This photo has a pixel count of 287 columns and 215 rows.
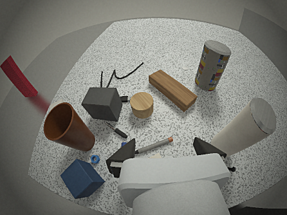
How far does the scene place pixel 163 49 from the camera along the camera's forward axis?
0.41m

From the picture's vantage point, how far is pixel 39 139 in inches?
9.10

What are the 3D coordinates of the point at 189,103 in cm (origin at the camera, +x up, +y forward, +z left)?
(0.9, 22.9, -9.6)

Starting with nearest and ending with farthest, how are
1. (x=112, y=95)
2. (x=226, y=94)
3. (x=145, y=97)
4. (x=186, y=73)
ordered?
(x=112, y=95) < (x=145, y=97) < (x=226, y=94) < (x=186, y=73)

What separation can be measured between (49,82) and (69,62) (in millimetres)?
584

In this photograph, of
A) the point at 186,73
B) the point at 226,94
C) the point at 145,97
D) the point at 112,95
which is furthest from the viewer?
the point at 186,73

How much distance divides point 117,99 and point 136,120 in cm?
6.0

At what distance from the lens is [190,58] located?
366 mm

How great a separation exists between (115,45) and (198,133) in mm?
487

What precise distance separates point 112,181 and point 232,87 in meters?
0.39

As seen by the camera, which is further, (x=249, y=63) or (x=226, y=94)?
(x=249, y=63)

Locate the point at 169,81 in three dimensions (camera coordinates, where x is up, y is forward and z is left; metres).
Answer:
(0.061, 0.267, -0.062)

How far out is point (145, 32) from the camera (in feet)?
1.76

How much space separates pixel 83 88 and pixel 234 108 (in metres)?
0.44

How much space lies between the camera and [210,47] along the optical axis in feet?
0.62

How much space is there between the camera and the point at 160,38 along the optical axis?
476 mm

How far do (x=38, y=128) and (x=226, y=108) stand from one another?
1.80 metres

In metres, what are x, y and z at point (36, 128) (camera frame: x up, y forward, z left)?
(-0.284, 1.066, 1.440)

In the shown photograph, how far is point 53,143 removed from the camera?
22.5cm

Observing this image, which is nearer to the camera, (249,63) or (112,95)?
(112,95)

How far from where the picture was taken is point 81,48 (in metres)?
2.19

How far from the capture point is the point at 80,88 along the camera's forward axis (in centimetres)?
32.3

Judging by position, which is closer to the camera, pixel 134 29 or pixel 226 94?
pixel 226 94
